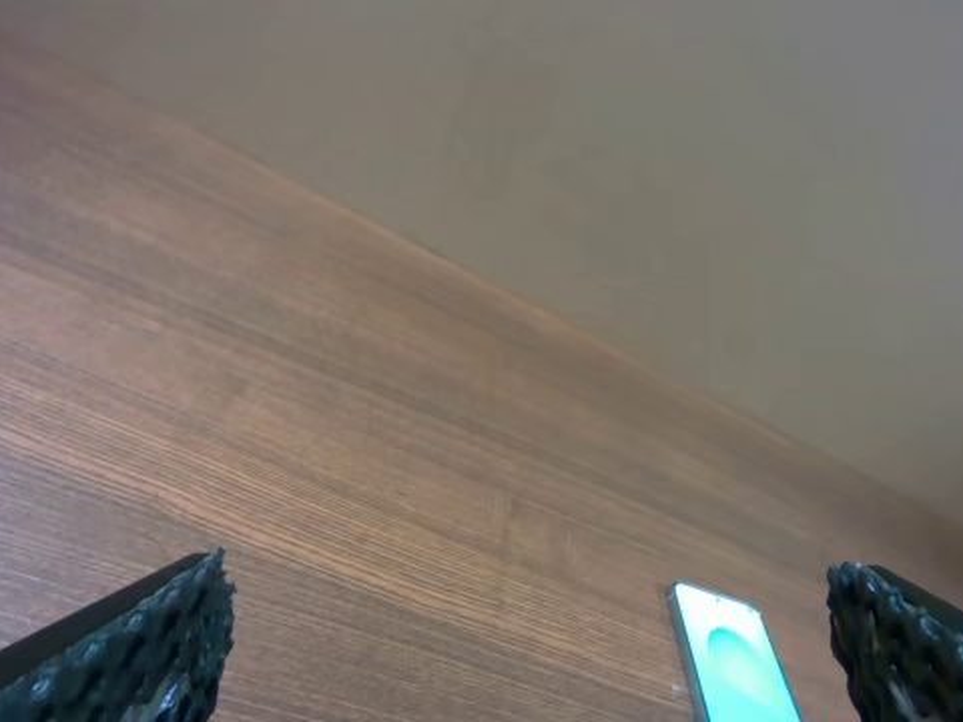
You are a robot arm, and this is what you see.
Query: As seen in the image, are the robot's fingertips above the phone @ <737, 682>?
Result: yes
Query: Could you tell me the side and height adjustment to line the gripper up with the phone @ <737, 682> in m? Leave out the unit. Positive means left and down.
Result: [-0.106, +0.242]
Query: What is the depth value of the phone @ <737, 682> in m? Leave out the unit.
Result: 0.355
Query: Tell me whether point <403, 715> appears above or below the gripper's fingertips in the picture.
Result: below
